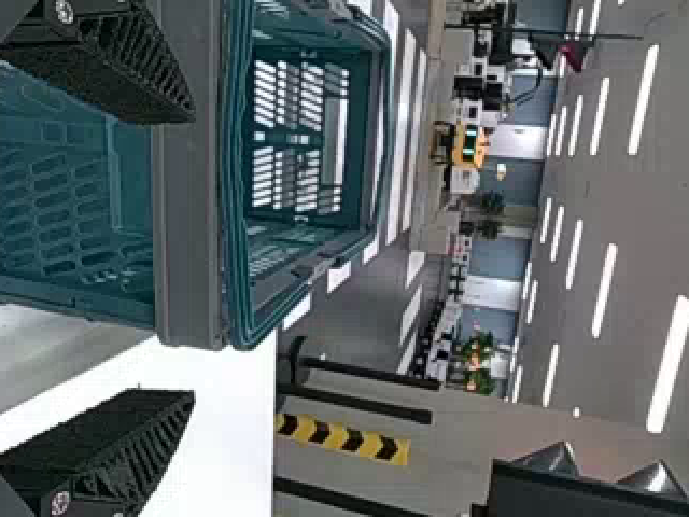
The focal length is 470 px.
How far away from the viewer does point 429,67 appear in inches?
238.71

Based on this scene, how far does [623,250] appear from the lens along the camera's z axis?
17.653 feet

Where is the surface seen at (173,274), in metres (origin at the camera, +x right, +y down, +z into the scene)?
(-0.080, 0.008, 0.225)

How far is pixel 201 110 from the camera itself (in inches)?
8.20

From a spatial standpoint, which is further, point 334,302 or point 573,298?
point 573,298

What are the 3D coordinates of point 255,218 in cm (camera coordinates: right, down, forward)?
(-9.9, -4.5, 53.0)

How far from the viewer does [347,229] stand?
0.497m

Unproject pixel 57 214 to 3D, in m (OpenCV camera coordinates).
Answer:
(-0.151, -0.023, 0.252)

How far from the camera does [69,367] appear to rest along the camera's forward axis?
307 millimetres

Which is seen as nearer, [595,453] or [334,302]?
[595,453]

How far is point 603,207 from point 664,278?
269.1 cm

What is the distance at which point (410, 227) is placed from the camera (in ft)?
21.398

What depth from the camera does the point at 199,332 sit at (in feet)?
0.753

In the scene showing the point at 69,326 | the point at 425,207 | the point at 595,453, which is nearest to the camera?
the point at 69,326

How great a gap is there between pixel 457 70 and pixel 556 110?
354.0cm

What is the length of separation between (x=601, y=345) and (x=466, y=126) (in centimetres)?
349.3

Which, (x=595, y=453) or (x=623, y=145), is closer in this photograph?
(x=595, y=453)

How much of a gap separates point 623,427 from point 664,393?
133.1 centimetres

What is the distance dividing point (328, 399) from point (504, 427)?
3.596 feet

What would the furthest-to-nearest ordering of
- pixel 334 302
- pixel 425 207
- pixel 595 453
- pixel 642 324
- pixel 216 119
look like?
pixel 425 207 → pixel 642 324 → pixel 334 302 → pixel 595 453 → pixel 216 119

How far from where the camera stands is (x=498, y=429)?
2.691 meters

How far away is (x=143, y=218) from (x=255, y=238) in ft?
0.678

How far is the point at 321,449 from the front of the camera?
2.599m
